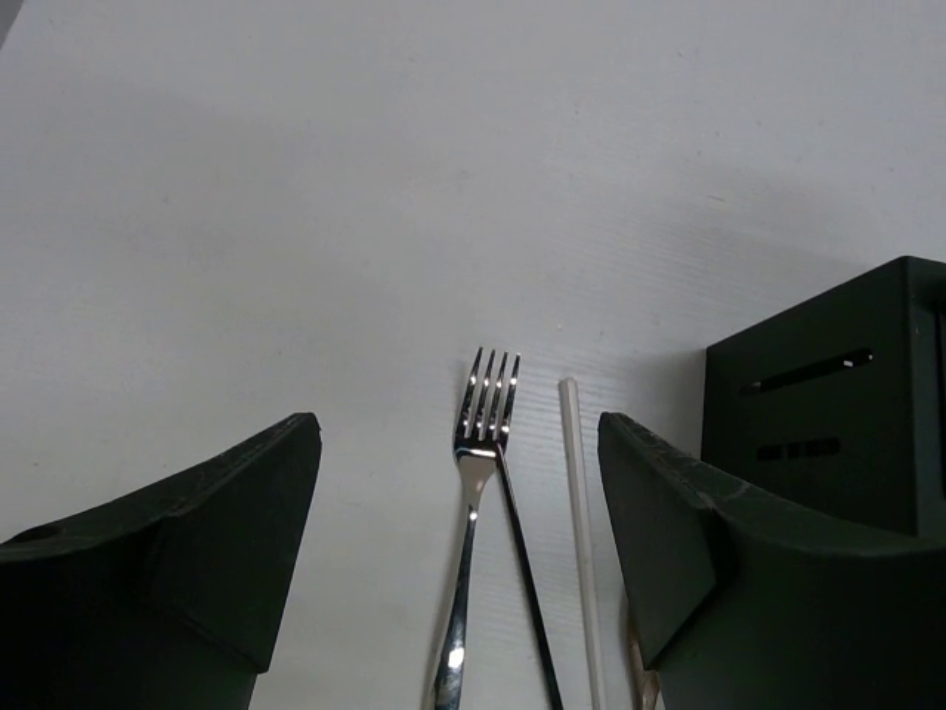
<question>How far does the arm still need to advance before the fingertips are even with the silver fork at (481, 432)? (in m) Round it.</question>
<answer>0.07 m</answer>
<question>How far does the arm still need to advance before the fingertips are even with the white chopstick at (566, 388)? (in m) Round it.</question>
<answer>0.09 m</answer>
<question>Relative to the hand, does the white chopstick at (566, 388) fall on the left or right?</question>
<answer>right</answer>
